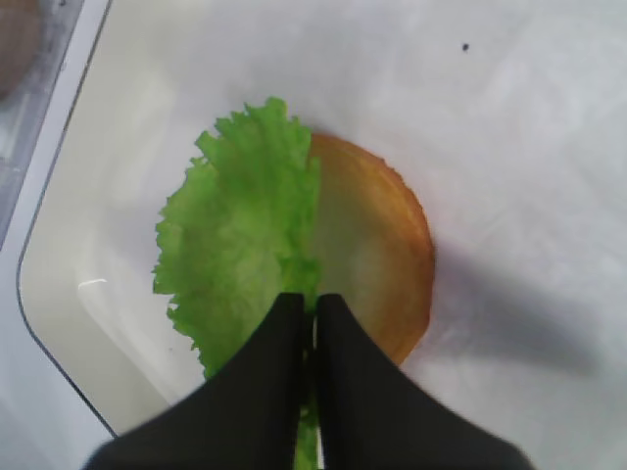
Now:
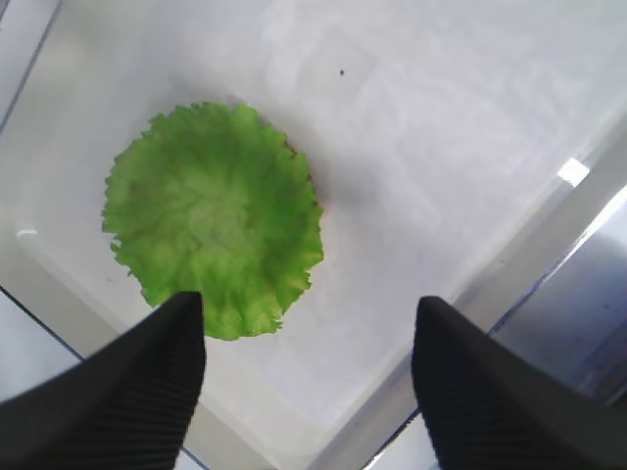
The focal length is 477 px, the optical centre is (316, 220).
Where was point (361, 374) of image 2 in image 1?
out of view
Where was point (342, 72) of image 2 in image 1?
[466, 47]
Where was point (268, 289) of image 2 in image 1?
hidden
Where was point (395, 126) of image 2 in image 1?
[559, 123]
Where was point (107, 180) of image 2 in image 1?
[158, 226]
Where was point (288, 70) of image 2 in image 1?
[381, 58]
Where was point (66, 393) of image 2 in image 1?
on the gripper
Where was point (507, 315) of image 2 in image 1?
out of view
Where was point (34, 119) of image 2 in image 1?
[86, 156]
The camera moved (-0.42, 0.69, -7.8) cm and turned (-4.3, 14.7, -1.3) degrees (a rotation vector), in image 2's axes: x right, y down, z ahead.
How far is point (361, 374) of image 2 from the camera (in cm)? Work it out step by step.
Match in image 1: out of view, so can't triangulate
Estimated depth ≈ 25.1 cm
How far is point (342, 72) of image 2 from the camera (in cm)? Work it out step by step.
Match in image 1: (466, 47)
Lens distortion: small
Without the rotation = (466, 47) rotated by (4.3, -14.7, 1.3) degrees = (346, 16)
Parallax in y = 16 − 72 = -56 px
Pixels from centre = 16 − 220 = -204 px
Depth = (focal length × move down − pixels from centre × move ahead) / parallax = (477 × 0.69 − (-204) × (-7.8)) / (-56) = (329.13 − 1591.2) / (-56) = -1262.07 / (-56) = 22.5 cm
